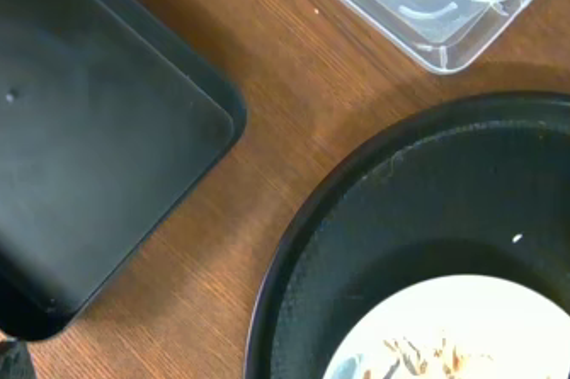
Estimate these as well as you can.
Suppose a robot must pull the round black tray at (501,186), not push it, so it ends up further off-centre in the image. Which side of the round black tray at (501,186) should the gripper hold, right or left? Answer: right
Is the round black tray at (501,186) less or more of a hazard to an arm working on the left side of the view than to one on the right? Answer: less
